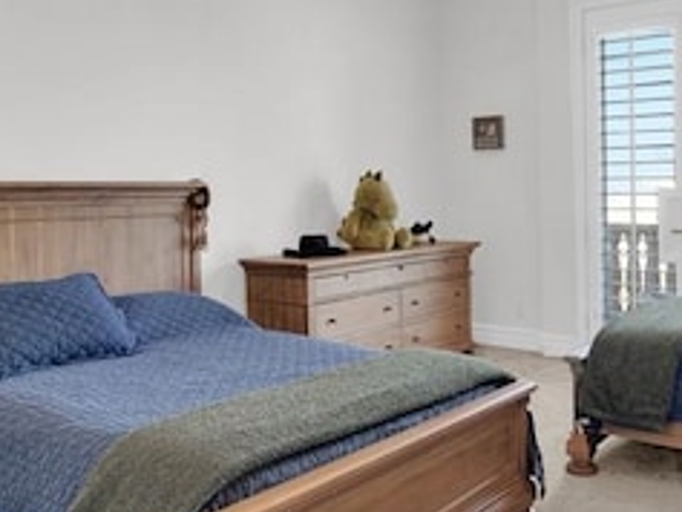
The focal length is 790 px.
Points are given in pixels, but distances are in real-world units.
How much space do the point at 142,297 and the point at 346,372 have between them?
4.43ft

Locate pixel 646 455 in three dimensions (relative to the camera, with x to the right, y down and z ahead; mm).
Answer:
(1351, 868, 3424)

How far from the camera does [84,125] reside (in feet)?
12.4

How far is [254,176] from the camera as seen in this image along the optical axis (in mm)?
4614

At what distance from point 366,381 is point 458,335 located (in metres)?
2.92

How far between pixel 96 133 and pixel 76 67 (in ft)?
1.05

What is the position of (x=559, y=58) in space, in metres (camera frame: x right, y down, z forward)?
(1.51, -1.36, 5.19)

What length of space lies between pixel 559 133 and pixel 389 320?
178 centimetres

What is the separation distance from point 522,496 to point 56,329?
1786 mm

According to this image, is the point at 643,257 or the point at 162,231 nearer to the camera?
the point at 162,231

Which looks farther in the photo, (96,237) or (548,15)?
(548,15)

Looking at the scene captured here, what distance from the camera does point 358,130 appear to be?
526 centimetres

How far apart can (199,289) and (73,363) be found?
134 centimetres

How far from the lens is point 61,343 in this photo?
2.99 m

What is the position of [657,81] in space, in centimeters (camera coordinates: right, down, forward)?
(202, -111, 476)

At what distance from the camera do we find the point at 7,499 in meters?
2.36

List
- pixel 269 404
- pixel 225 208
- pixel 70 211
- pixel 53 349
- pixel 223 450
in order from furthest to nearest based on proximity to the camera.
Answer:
pixel 225 208
pixel 70 211
pixel 53 349
pixel 269 404
pixel 223 450

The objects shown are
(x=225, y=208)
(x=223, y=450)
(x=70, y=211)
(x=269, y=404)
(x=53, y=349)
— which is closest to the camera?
(x=223, y=450)

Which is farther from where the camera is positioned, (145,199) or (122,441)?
(145,199)

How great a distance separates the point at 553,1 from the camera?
5.17 m

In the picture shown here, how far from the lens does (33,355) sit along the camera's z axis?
2883 millimetres

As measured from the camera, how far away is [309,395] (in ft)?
7.77

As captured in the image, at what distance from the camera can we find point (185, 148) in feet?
13.9
